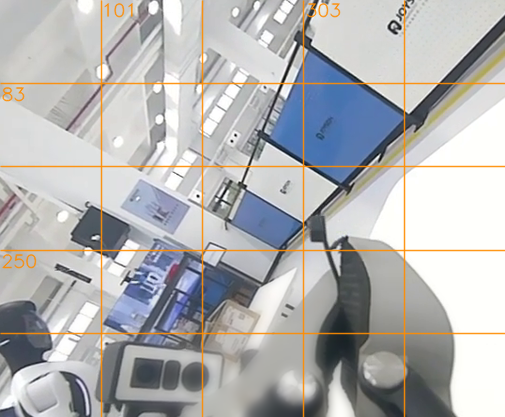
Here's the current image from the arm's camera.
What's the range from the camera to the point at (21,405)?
1.41 m.

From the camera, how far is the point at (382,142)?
3.25 m.

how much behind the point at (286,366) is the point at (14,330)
1.48 m.

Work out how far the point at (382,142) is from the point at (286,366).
3.36 m.

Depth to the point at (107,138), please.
5.99 m.

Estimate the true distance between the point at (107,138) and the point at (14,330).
4.66 m.

